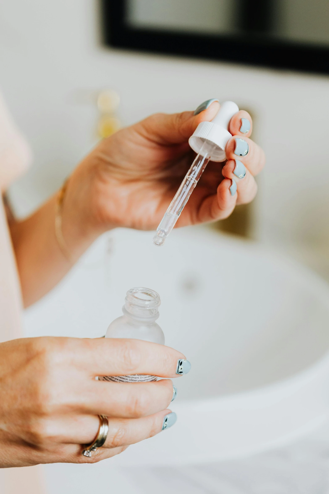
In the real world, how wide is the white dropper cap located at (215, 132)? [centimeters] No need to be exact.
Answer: 2 cm.
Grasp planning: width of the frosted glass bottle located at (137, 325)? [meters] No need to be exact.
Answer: 0.03 m.
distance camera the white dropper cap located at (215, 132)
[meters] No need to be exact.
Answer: 0.39 m.
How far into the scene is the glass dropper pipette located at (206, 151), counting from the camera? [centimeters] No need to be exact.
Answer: 41 cm.
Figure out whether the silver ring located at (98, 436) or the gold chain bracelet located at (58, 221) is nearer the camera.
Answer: The silver ring.
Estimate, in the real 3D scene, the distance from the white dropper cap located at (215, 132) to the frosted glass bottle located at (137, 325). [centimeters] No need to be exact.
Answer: 11 cm.
